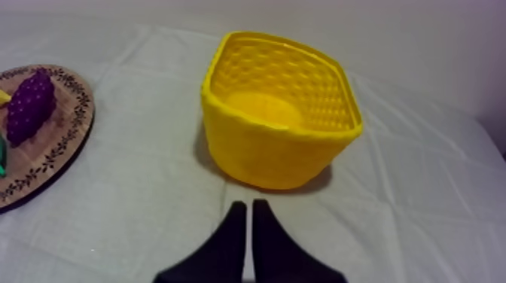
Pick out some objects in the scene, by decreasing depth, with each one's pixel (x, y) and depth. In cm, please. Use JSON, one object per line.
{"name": "yellow basket", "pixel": [278, 111], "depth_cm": 46.5}
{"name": "purple toy grapes", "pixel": [34, 101], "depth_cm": 29.6}
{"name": "brown decorated plate", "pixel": [32, 165], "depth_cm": 26.9}

